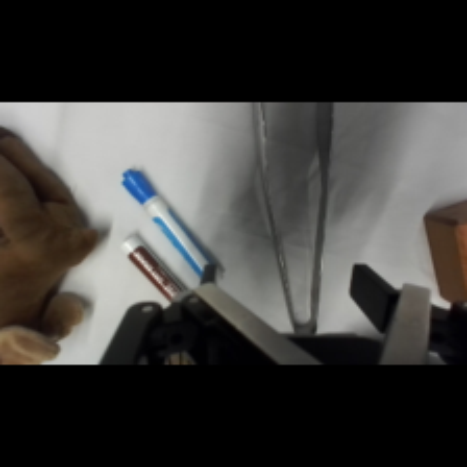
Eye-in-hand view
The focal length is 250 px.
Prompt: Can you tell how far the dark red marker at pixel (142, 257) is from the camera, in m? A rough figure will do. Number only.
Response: 0.23

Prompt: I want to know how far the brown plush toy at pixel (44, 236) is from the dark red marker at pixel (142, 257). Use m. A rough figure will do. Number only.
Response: 0.07

